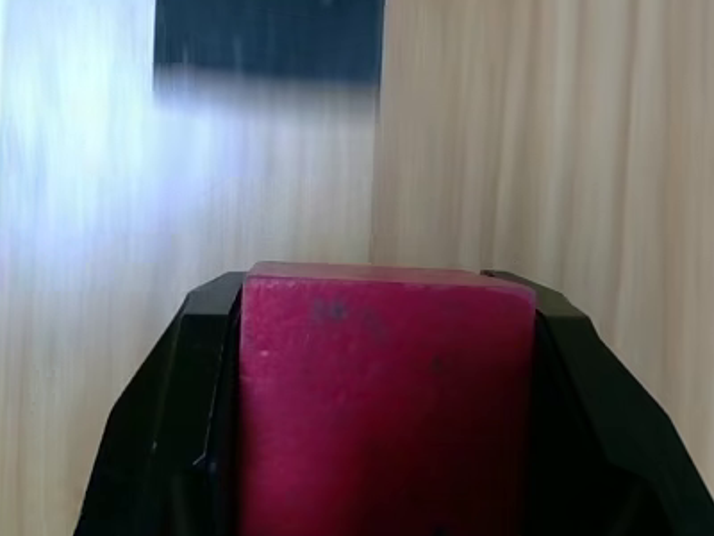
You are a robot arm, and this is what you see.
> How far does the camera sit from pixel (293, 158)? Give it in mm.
163 mm.
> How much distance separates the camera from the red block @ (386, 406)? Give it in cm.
10.2 cm.
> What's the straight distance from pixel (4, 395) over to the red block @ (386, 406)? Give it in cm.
9.8 cm.
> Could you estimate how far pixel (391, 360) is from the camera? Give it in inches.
4.0 in.
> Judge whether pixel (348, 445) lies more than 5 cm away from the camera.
Yes.
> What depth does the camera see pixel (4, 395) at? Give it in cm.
15.3 cm.
